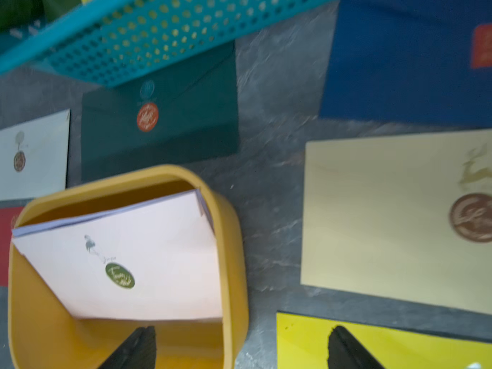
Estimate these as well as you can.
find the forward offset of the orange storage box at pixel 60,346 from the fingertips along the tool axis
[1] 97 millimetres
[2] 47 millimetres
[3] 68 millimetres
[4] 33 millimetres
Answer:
[1]
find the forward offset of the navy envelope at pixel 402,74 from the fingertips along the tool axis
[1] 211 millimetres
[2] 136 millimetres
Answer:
[2]
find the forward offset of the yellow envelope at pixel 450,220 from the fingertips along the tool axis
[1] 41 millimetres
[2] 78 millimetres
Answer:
[2]
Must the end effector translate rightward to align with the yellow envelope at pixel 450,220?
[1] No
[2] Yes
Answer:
[2]
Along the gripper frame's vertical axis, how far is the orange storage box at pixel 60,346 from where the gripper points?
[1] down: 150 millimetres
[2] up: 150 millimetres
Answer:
[1]
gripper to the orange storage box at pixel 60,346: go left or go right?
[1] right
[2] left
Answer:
[2]
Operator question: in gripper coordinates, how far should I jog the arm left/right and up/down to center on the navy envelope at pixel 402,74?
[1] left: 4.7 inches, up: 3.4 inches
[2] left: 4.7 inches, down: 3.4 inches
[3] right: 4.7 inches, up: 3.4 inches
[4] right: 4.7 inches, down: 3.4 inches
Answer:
[3]
